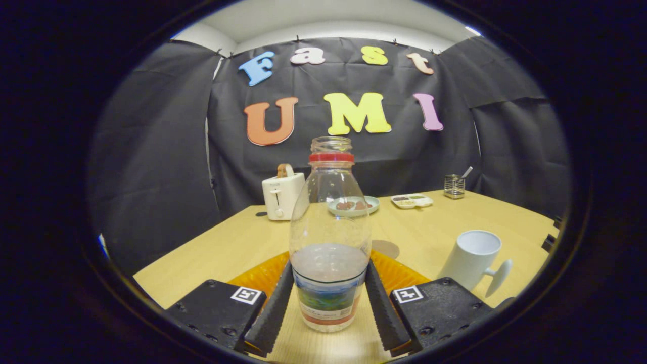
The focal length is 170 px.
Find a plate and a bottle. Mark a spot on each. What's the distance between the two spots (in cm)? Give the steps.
Plate: at (351, 213), depth: about 10.0 cm
Bottle: at (329, 223), depth: about 9.7 cm
Difference in the image plane: about 1.5 cm
Depth difference = 10.0 - 9.7 = 0.3 cm
Straight-line distance = sqrt(difference in the image plane^2 + depth difference^2) = sqrt(1.5^2 + 0.3^2) = 1.5 cm
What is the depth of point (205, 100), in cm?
68.5
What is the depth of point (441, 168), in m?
0.824
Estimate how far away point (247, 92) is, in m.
0.772
